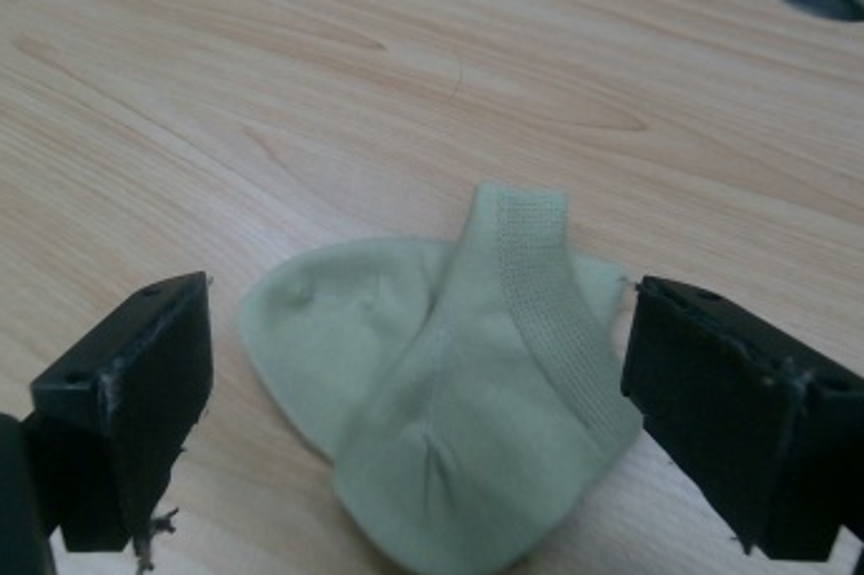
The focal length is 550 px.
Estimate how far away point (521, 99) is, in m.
0.191
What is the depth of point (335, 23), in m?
0.217
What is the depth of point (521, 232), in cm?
15.6
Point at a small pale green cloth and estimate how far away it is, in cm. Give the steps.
Position in the image: (428, 347)
Edges: (329, 458), (618, 268)
Size in pixels = sqrt((618 - 329)^2 + (458 - 268)^2) = 346 px
Real size ≈ 9.7 cm
Depth = focal length * real size / size in pixels = 550 * 9.7 / 346 = 15.4 cm
